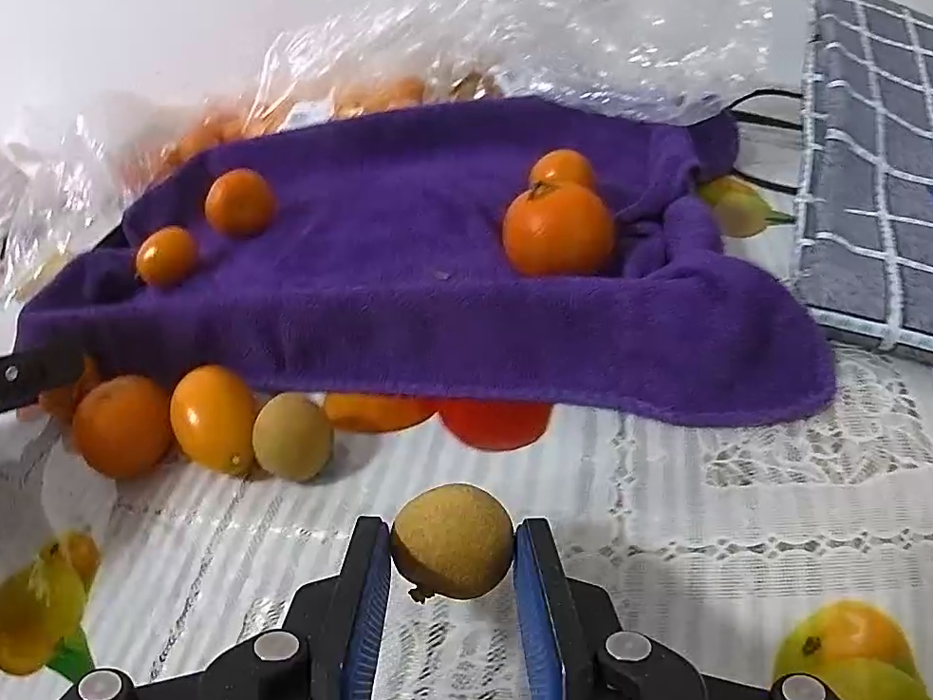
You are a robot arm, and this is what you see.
**If depth is the z coordinate along the optical axis, pointing away from the lens, is the depth of the oval orange fruit seen at (211,402) lower than that of the small yellow fruit seen at (453,535)?**
no

**With the least rotation, the arm should get the oval orange fruit seen at (211,402) off the edge of the image. Should the camera yaw right or left?**
right

**Which would a tape measure from the camera show a bigger reading for, the small yellow fruit seen at (453,535) or the oval orange fruit seen at (211,402)?**
the oval orange fruit

**After a vertical flip of this frame, where would the oval orange fruit seen at (211,402) appear: left or right?**
left

